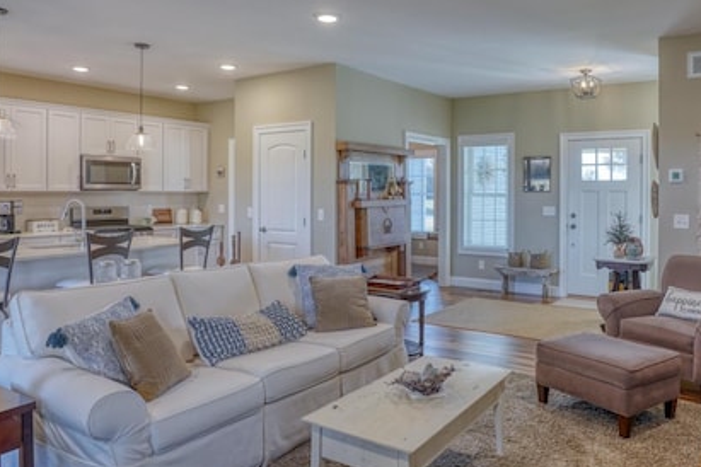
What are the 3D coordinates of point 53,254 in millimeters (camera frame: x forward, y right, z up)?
(4376, -2238, -148)

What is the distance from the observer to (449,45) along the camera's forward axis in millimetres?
4852

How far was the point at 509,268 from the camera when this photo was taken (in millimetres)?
7015

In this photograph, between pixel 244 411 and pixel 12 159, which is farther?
pixel 12 159

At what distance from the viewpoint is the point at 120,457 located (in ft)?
7.39

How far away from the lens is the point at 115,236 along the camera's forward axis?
423 centimetres

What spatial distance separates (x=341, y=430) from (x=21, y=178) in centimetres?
577

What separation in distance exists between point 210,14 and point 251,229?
2.92 meters

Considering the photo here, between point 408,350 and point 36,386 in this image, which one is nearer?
point 36,386

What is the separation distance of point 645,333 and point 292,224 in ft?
12.5

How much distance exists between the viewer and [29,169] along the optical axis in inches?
256

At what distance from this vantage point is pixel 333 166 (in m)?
5.71

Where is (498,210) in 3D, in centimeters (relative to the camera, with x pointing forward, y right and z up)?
(753, 214, 34)

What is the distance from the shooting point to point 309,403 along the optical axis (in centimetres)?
304

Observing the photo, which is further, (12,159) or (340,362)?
(12,159)

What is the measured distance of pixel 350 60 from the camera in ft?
18.3

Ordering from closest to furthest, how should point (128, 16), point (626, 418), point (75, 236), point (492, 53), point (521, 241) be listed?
point (626, 418) → point (128, 16) → point (492, 53) → point (75, 236) → point (521, 241)

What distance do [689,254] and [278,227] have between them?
4.20 metres

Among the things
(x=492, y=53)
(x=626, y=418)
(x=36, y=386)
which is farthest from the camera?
(x=492, y=53)

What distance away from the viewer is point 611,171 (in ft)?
21.6

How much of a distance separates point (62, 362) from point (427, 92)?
226 inches

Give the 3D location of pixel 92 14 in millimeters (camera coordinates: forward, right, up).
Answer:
(4306, -1981, 1712)

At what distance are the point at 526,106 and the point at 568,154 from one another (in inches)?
35.2
